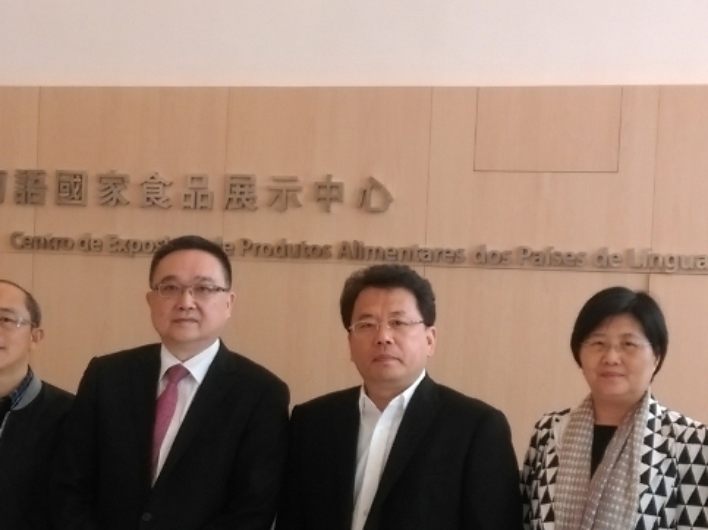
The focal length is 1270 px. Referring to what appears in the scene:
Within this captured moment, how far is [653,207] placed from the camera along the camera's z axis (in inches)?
200

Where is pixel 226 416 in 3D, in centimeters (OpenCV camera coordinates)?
(-30, 35, 294)

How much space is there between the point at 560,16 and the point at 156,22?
5.93ft

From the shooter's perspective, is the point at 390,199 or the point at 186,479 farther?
the point at 390,199

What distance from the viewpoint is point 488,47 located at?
5458mm

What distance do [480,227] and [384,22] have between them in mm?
1024

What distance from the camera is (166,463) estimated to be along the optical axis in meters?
2.90

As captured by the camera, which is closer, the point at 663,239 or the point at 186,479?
the point at 186,479

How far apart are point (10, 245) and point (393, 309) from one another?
3350 mm

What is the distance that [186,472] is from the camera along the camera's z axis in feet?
9.53

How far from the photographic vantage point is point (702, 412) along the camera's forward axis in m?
4.99

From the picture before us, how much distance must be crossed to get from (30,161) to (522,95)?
2209 millimetres

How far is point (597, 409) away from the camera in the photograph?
2.72m

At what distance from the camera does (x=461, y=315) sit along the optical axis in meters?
5.25

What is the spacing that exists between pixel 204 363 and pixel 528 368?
7.97ft

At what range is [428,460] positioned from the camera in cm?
276

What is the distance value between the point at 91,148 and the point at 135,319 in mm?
791

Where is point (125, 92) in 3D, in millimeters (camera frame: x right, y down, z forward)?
(-1006, -755, 5653)

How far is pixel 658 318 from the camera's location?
2656 mm

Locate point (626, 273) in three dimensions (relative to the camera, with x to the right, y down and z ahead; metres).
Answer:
(1.09, 0.03, 5.09)
